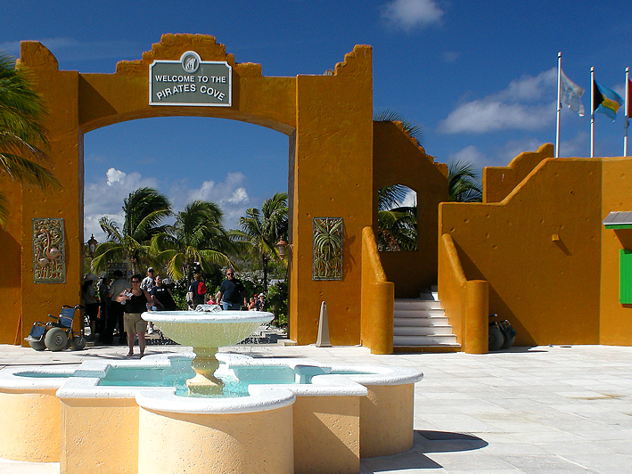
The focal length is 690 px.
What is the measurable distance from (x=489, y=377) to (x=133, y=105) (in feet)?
33.0

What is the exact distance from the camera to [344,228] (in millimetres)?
17137

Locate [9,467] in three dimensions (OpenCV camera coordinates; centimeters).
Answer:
(-262, 197, 547)

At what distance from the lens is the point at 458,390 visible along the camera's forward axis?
1048cm

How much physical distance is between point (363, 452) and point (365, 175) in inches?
455

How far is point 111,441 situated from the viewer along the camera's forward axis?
5.22m

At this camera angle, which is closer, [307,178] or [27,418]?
[27,418]

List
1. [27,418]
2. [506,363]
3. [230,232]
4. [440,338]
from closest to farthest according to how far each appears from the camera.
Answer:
[27,418] → [506,363] → [440,338] → [230,232]

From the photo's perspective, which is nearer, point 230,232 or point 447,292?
point 447,292

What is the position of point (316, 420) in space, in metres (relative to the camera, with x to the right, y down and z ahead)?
(0.00, 1.51, 5.63)

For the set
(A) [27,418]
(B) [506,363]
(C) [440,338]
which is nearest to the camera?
(A) [27,418]

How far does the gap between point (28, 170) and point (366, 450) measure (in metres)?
9.99

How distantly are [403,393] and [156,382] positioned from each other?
2.68 metres

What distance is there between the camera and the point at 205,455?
4758mm

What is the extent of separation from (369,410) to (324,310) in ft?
33.9

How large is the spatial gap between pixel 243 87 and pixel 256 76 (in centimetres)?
41

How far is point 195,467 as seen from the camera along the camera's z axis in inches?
187

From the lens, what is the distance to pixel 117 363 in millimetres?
7334

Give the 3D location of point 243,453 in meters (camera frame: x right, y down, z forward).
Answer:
(-0.51, 1.55, 4.82)

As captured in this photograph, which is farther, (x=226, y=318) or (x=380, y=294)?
(x=380, y=294)

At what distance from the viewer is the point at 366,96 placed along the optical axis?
687 inches

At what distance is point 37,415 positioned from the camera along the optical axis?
5654 millimetres

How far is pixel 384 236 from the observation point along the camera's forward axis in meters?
21.3
